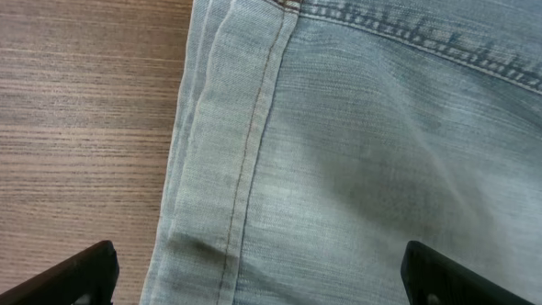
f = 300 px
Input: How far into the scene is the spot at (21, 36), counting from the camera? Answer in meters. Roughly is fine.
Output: 0.13 m
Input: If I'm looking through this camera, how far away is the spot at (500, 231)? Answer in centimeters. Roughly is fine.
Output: 18 cm
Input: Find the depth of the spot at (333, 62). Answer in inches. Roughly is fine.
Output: 6 in
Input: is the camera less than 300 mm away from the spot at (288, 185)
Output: Yes
